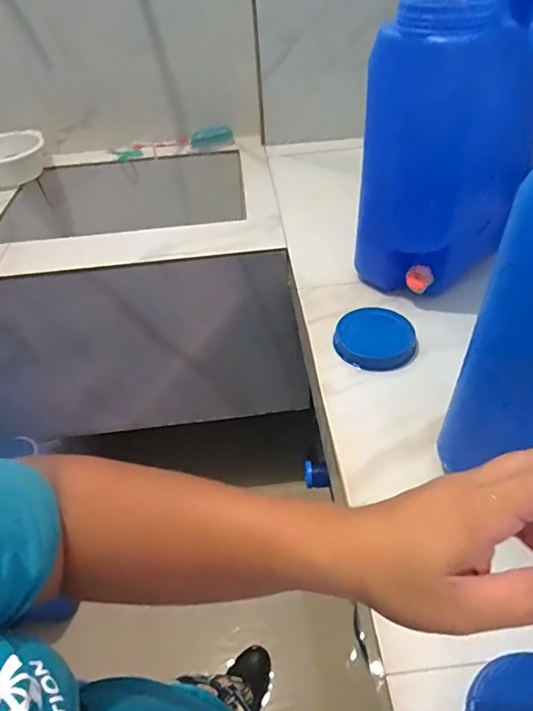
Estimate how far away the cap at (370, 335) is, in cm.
74.0
